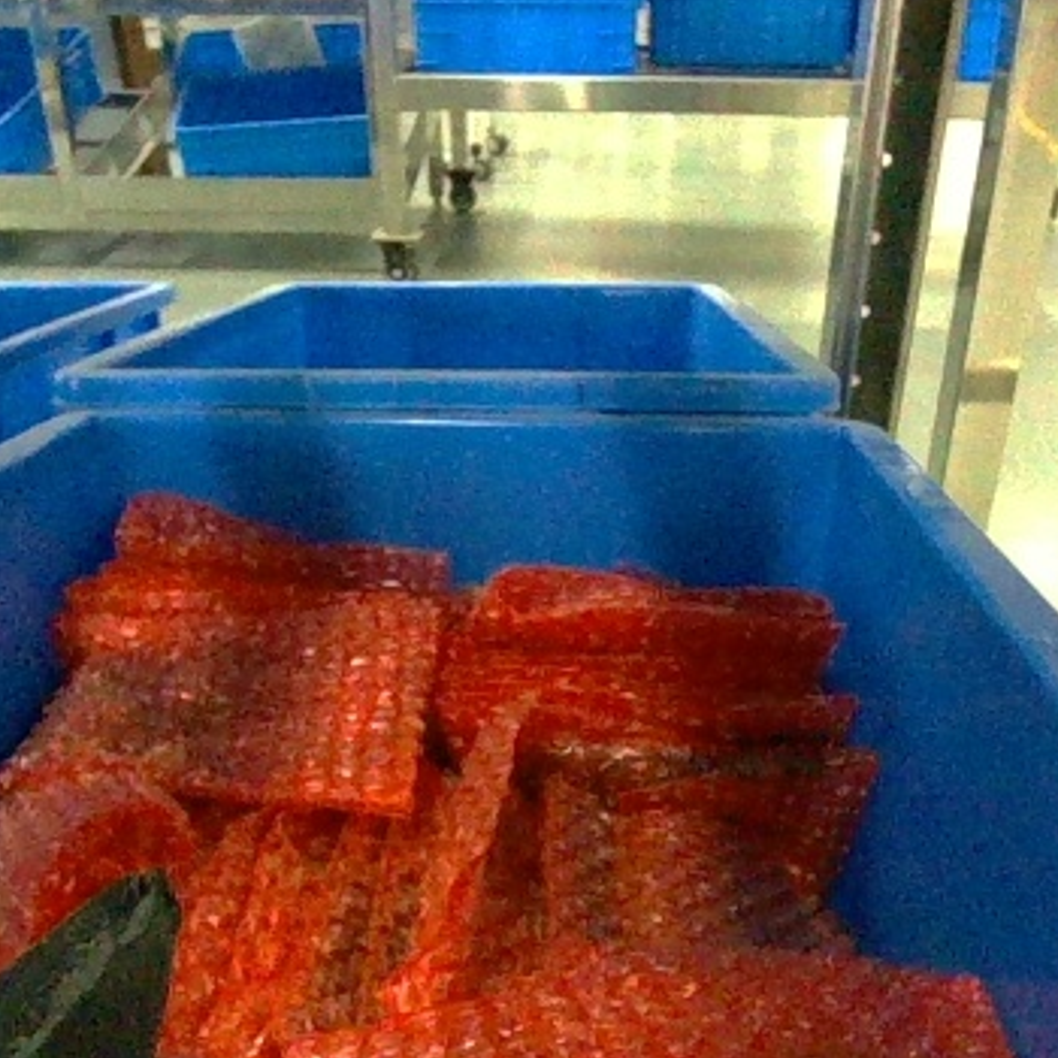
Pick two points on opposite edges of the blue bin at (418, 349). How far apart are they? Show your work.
True span ≈ 35.2 cm
Edges: (116, 349), (799, 349)
Apparent span = 799 − 116 = 683 px
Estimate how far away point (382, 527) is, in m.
0.530
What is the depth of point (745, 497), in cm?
52.5
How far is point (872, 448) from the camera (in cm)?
48.0
